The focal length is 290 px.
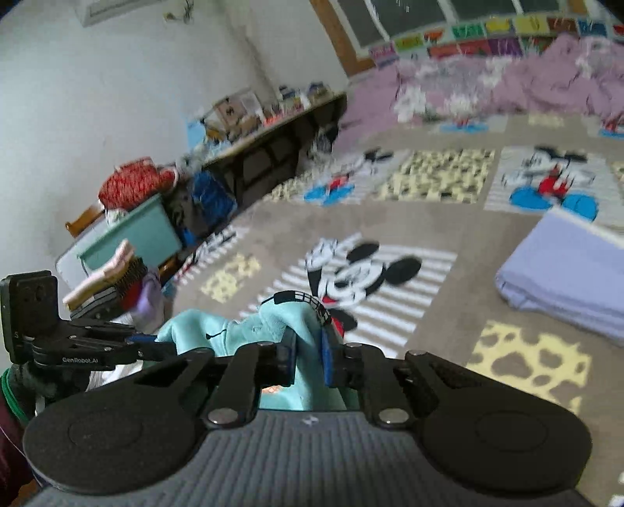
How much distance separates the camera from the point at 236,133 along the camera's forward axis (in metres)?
1.751

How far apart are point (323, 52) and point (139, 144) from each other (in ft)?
4.324

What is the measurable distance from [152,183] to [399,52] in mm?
1457

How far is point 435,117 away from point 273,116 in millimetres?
1199

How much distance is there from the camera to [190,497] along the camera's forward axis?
0.106ft

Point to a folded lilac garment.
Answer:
(566, 269)

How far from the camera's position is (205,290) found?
66.0cm

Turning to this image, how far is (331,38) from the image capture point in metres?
1.427

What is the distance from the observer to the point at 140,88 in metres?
1.396

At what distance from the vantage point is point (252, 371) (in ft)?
0.255

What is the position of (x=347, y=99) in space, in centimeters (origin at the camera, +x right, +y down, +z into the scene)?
(25.7, -108.4, 169.8)

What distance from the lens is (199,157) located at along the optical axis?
147.6cm

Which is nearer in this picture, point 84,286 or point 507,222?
point 507,222

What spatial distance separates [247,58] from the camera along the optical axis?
72.63 inches

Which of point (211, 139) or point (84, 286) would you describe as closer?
point (84, 286)

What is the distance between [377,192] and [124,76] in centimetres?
181.3

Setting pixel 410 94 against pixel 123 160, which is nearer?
pixel 410 94

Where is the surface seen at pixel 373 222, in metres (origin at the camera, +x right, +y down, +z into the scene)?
(0.135, -0.084, 0.592)
